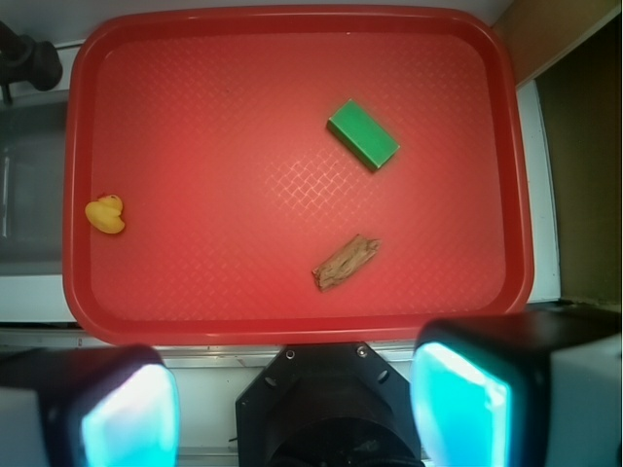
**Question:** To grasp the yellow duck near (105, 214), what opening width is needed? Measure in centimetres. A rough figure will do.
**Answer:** I'd estimate 3 centimetres.

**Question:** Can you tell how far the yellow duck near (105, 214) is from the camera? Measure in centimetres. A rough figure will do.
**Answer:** The camera is 26 centimetres from the yellow duck near (105, 214).

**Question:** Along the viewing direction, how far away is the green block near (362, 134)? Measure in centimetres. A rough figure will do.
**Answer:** Around 26 centimetres.

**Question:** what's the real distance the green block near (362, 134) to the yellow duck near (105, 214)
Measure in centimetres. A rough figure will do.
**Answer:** About 22 centimetres, straight-line.

